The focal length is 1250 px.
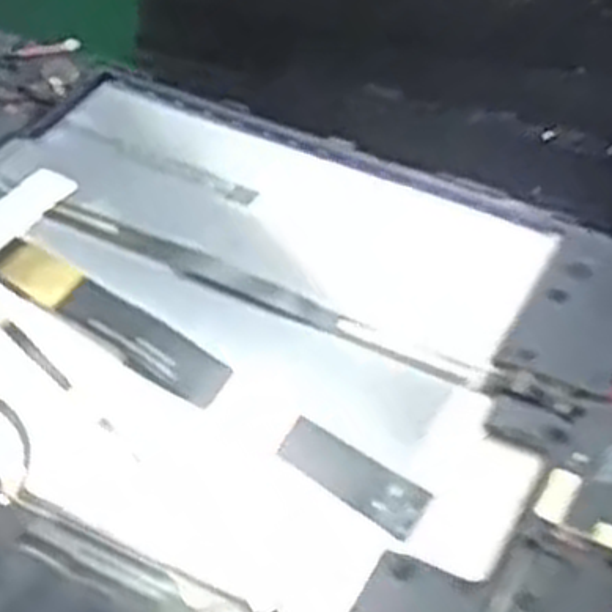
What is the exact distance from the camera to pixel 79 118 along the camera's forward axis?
1.078 ft

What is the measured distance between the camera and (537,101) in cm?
55.9

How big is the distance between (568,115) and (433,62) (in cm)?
6.2

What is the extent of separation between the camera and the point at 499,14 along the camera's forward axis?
53.9 cm

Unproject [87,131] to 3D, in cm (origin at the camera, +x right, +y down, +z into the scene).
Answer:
(-5.7, -4.5, 32.7)

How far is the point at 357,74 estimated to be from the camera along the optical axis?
571mm

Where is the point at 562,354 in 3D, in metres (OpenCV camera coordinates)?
(0.054, 0.011, 0.275)

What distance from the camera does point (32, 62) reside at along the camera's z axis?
34.2 cm

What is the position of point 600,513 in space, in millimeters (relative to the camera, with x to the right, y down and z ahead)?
(55, 39, 240)

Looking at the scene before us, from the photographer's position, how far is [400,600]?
0.737 ft

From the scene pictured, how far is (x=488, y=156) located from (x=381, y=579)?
0.379 meters

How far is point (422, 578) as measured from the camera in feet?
0.756

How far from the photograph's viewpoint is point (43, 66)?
341 millimetres

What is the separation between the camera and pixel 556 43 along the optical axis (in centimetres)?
54.0
